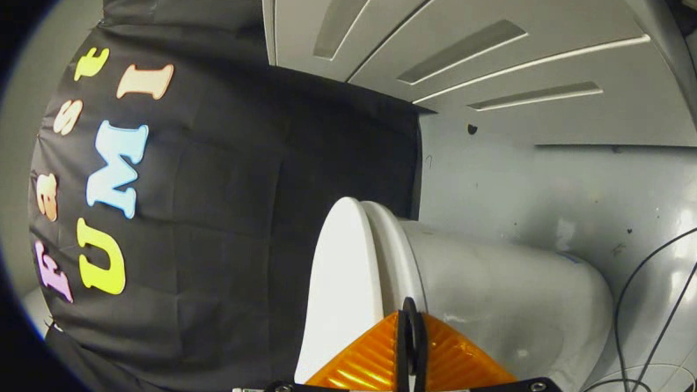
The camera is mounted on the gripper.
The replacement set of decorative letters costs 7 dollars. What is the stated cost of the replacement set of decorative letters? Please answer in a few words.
7 dollars

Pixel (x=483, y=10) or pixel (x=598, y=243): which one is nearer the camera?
Should be pixel (x=483, y=10).

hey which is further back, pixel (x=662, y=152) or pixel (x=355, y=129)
My answer is pixel (x=355, y=129).

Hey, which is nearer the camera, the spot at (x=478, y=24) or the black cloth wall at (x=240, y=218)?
The spot at (x=478, y=24), by the look of it.

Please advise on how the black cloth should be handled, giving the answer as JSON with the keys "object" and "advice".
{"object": "black cloth", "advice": "Handle it gently and avoid pulling on it, so that it does not tear or come loose."}

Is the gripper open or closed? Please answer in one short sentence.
The gripper appears to be closed.

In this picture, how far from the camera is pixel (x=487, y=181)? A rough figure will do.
578 mm, roughly.

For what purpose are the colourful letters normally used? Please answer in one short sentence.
They are normally used to spell out words for display.

